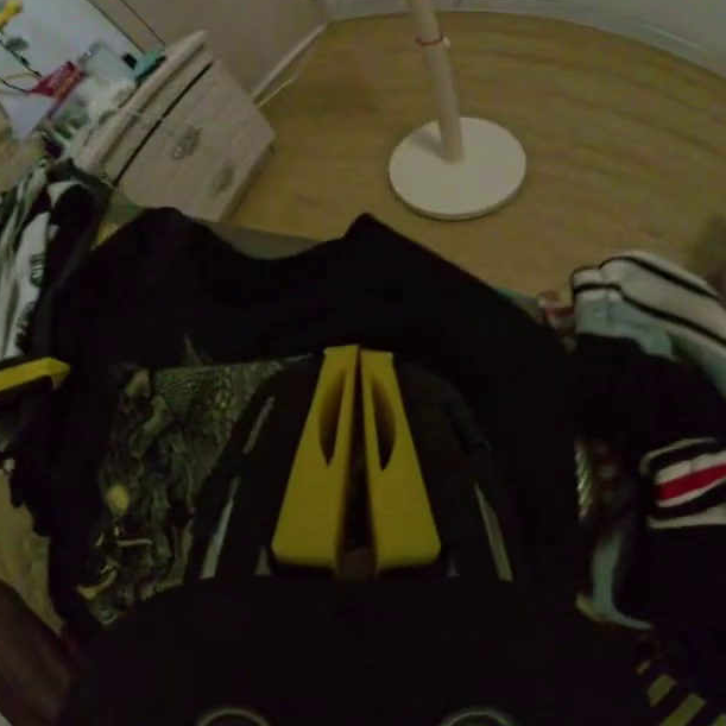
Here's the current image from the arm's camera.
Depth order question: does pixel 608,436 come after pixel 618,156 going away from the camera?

no

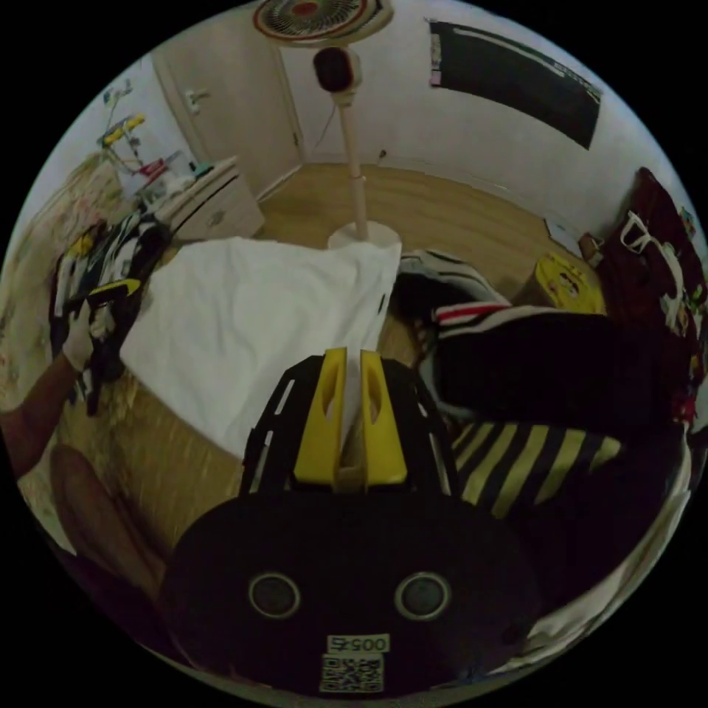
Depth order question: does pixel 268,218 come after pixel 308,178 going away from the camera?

no

